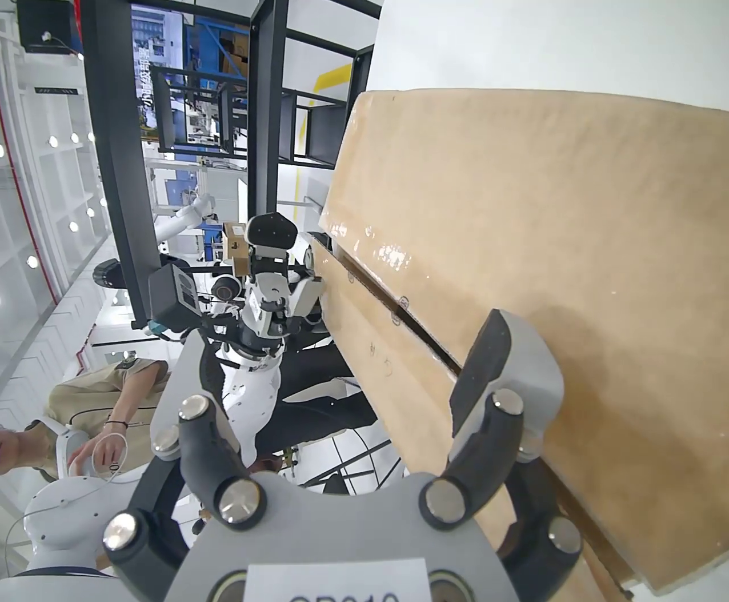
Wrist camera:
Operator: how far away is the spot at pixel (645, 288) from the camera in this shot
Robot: The spot at pixel (645, 288) lies at roughly 7.7 cm from the camera.
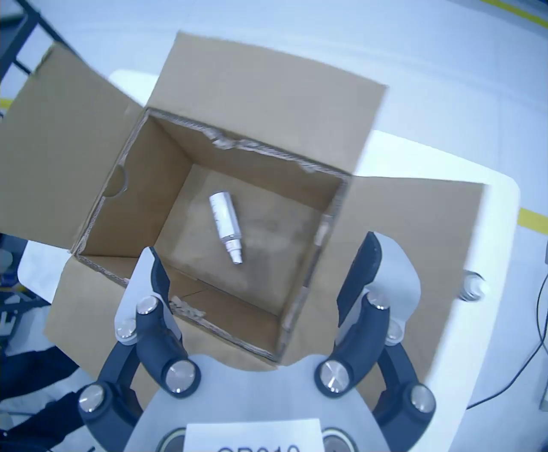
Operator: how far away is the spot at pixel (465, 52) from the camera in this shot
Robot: The spot at pixel (465, 52) lies at roughly 112.7 cm from the camera.
